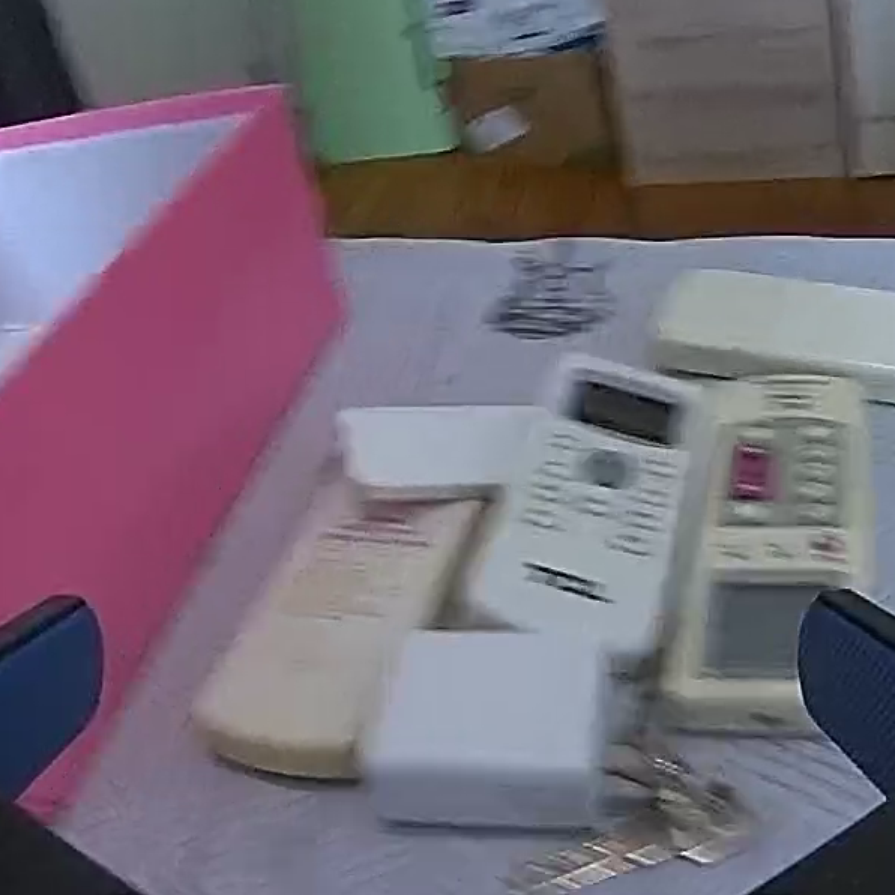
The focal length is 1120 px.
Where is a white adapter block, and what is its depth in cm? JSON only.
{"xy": [493, 733], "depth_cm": 26.4}
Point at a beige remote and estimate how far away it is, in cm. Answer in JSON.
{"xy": [335, 628], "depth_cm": 31.9}
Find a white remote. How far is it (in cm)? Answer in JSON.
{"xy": [590, 500], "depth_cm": 33.8}
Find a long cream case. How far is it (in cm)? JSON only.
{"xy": [838, 338], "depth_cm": 39.2}
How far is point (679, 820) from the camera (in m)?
0.259
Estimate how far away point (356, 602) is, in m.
0.327
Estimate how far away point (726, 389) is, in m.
0.380
